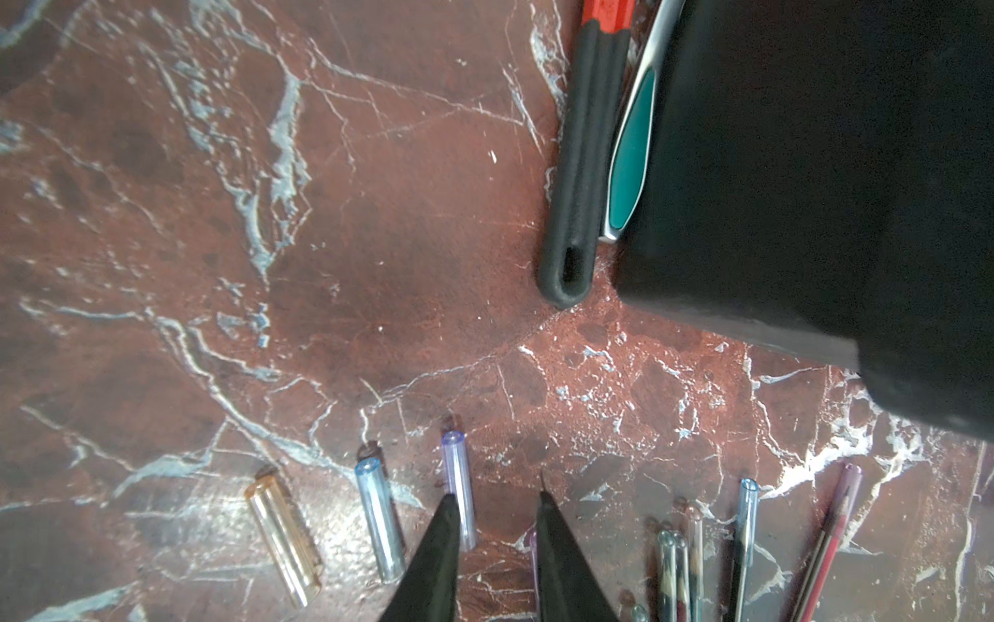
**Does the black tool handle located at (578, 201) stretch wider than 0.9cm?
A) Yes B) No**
A

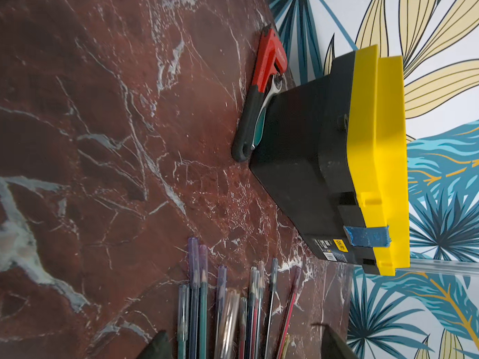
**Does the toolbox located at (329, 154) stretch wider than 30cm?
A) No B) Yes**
A

